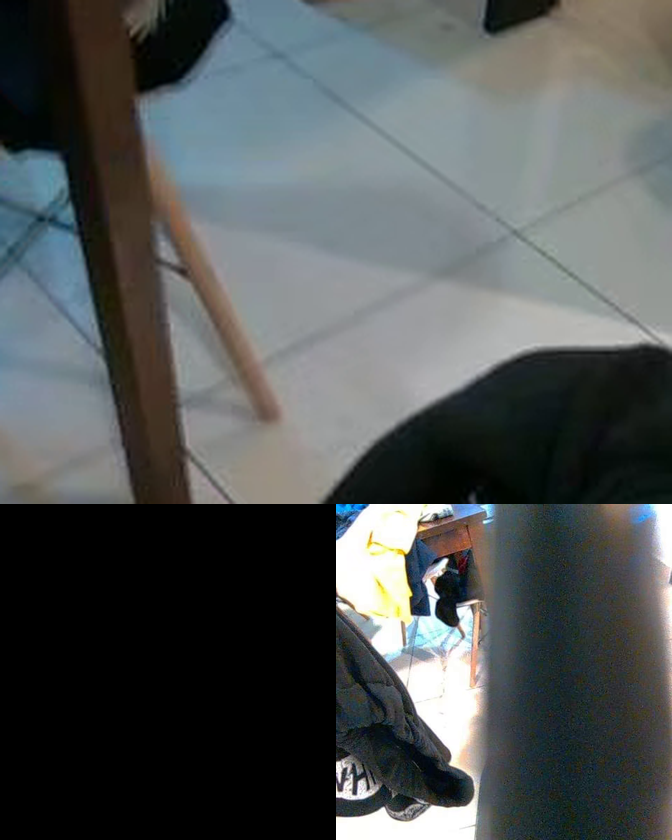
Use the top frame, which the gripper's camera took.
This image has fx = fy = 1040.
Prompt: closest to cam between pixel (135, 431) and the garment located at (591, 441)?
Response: garment located at (591, 441)

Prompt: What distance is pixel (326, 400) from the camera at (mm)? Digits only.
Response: 1131

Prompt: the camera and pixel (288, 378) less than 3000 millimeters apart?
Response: Yes.

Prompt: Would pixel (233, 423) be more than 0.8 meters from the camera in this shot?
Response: Yes.

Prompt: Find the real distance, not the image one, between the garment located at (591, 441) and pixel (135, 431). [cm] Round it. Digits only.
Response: 84

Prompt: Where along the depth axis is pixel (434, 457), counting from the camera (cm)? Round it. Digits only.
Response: 11

